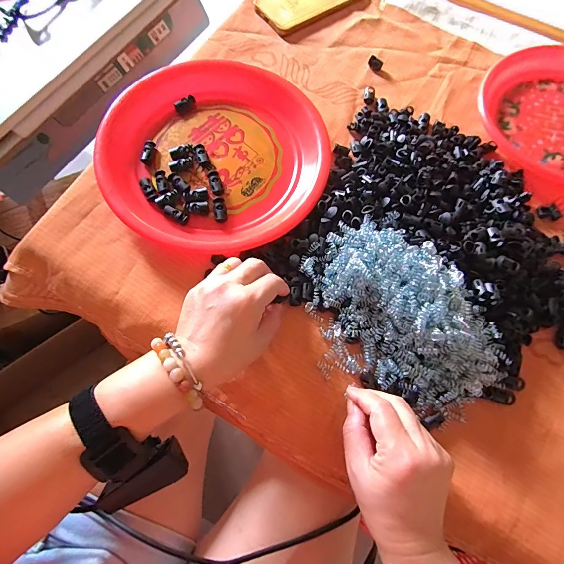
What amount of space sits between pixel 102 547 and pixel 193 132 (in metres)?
0.456

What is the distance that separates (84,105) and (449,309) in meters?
0.594

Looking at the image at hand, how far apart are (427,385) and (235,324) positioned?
0.640ft

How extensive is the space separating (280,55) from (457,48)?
10.12 inches

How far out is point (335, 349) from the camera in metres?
0.333

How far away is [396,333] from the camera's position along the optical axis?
1.056ft

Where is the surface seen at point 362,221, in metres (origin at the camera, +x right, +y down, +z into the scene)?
(0.081, -0.062, 0.343)

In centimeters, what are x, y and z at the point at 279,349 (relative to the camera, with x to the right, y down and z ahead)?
(-0.3, 6.7, 32.7)

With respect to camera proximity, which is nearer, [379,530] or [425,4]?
[379,530]

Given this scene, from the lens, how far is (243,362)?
0.927 feet

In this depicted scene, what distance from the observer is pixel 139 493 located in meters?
0.270

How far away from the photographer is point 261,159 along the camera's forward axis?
397 millimetres

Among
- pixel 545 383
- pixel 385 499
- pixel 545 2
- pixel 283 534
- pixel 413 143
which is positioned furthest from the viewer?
pixel 545 2

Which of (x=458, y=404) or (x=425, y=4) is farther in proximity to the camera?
(x=425, y=4)

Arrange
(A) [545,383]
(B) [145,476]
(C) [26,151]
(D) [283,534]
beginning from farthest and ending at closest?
1. (C) [26,151]
2. (A) [545,383]
3. (D) [283,534]
4. (B) [145,476]

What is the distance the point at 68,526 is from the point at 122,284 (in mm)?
241

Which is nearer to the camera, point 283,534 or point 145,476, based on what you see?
point 145,476

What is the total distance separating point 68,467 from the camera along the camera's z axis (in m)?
0.226

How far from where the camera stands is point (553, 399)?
342mm

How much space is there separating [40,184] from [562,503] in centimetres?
76.6

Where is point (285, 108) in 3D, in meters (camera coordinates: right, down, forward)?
(0.003, -0.218, 0.414)

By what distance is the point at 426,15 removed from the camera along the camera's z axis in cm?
50.5

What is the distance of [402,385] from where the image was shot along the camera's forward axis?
32.3 centimetres
